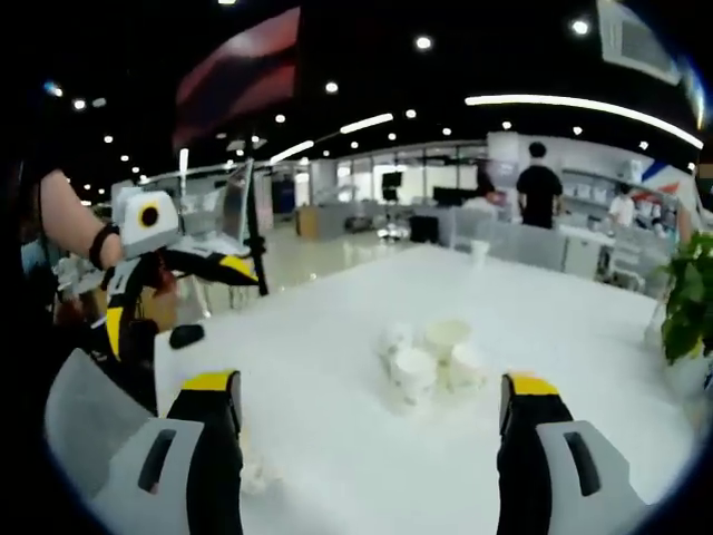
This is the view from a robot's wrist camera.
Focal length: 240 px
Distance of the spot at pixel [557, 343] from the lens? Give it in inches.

The spot at pixel [557, 343] sits about 14.3 inches away.

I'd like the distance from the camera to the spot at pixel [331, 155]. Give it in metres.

Maybe 5.435 metres.

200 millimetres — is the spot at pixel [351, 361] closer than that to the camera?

no

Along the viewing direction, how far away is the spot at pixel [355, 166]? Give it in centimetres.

Maybe 546.0 centimetres.

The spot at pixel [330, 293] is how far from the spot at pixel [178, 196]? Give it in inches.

It's about 220.3 inches.

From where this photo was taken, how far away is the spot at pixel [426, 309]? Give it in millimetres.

Estimated at 562 millimetres.

